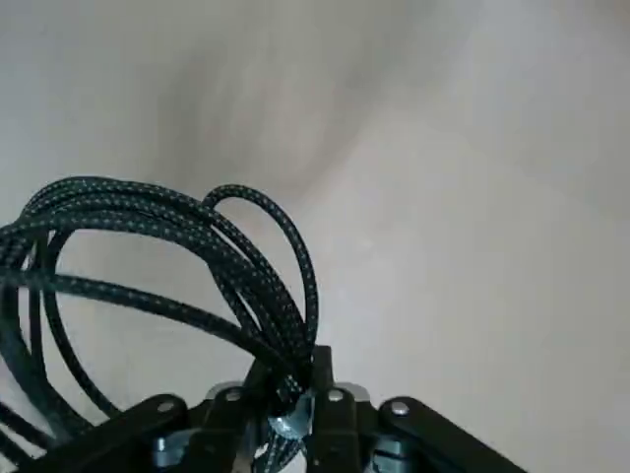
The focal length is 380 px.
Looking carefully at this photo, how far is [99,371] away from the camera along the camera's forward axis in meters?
0.42

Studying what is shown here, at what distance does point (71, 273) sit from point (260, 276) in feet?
1.07

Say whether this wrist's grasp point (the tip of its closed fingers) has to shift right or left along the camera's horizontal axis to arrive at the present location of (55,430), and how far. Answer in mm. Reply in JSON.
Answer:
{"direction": "left", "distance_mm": 98}

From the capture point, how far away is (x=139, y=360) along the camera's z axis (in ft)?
1.36

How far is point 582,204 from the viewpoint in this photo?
0.31 m

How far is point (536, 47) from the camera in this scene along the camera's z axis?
0.911ft

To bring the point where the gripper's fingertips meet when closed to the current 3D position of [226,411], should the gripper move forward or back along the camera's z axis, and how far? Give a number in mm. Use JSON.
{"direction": "back", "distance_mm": 55}

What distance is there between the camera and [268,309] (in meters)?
0.14

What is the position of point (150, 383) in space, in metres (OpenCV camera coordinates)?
(-0.185, 0.157, 0.421)

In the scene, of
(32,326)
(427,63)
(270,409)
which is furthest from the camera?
(427,63)

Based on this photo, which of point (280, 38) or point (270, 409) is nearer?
point (270, 409)

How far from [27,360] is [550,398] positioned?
16.53 inches

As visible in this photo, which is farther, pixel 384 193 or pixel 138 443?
pixel 384 193

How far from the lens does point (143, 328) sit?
0.40 meters

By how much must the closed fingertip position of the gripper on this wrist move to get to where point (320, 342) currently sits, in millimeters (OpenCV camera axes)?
(12, 49, 223)

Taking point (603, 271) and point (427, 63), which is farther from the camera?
point (603, 271)

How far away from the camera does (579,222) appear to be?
31.3cm

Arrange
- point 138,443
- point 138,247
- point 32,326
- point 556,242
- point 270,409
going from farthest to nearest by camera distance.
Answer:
point 138,247, point 556,242, point 32,326, point 270,409, point 138,443

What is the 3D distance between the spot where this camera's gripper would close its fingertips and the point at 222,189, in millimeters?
116

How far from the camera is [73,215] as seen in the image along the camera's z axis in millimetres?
122

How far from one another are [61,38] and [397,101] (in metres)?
0.29

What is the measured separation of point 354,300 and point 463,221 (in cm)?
12.0

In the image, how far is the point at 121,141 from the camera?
34.3cm

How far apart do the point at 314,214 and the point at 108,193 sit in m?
0.22

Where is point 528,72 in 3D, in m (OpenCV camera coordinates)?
(0.158, -0.127, 0.284)

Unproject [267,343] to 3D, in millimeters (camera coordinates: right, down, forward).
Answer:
(-18, 37, 139)

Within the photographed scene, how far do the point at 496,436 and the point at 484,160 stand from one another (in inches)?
11.10
